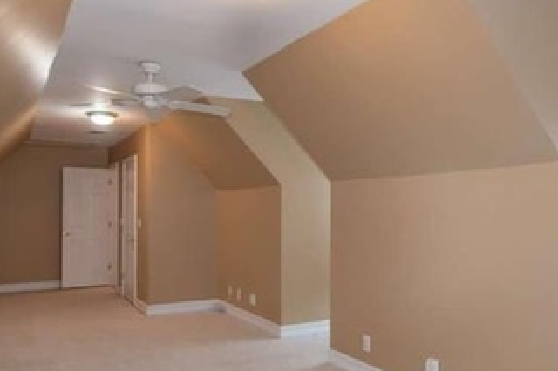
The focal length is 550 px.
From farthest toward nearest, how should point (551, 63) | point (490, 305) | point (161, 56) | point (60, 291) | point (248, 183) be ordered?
point (60, 291)
point (248, 183)
point (161, 56)
point (490, 305)
point (551, 63)

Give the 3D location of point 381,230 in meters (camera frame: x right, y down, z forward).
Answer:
(0.82, 0.36, 4.39)

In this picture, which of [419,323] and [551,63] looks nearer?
[551,63]

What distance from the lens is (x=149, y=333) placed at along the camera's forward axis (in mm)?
6163

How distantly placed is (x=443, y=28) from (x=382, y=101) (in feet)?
2.72

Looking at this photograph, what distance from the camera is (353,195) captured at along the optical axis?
4.73m

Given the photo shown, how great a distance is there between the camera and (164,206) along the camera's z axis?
7.36m

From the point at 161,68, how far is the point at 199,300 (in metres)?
3.98

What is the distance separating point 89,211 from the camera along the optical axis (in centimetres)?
952

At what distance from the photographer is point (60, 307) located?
774 cm

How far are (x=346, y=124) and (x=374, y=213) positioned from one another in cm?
85

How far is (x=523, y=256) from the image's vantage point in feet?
10.5

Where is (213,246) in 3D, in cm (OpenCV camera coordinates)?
(-90, 84, 765)

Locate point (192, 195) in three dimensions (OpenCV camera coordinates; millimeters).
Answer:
(-1171, 144, 7560)

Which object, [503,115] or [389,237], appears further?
[389,237]

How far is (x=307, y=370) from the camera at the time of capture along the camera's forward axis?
15.8 feet

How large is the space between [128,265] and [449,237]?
18.8 ft

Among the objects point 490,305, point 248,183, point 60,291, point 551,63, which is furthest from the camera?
point 60,291

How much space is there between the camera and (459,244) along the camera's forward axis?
3634mm

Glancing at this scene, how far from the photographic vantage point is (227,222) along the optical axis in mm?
7373

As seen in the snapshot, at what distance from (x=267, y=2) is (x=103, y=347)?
13.2 feet

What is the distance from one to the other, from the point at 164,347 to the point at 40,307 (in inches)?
120
